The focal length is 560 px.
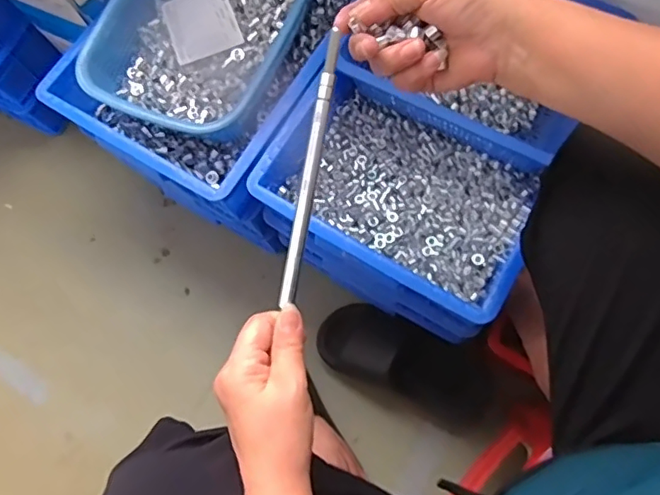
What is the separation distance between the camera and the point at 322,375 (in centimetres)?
86.7

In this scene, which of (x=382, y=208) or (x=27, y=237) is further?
(x=27, y=237)

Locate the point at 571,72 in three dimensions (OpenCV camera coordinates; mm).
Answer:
(155, -113, 350)

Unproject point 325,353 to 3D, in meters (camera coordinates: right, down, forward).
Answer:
(-0.007, 0.153, 0.854)

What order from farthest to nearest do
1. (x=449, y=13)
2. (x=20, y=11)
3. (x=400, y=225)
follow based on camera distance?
(x=20, y=11)
(x=400, y=225)
(x=449, y=13)

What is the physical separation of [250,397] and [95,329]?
0.636m

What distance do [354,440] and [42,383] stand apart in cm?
49.7

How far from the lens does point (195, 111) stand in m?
0.700

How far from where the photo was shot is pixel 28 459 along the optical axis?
862mm

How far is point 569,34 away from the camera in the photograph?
0.342 meters

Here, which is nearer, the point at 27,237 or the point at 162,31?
the point at 162,31

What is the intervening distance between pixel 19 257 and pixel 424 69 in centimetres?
85.9

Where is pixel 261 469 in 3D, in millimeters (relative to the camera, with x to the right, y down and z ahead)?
(-45, 141, 376)

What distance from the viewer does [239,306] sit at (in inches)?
36.48

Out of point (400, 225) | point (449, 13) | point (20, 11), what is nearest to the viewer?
point (449, 13)

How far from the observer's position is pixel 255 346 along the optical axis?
0.404m

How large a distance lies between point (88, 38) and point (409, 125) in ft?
1.417

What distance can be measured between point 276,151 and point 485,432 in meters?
0.498

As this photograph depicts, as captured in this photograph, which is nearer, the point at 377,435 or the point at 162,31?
the point at 162,31

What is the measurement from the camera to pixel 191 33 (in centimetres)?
71.0

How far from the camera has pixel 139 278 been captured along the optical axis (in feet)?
3.104

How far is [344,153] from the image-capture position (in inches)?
28.81

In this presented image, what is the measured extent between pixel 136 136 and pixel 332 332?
402 millimetres
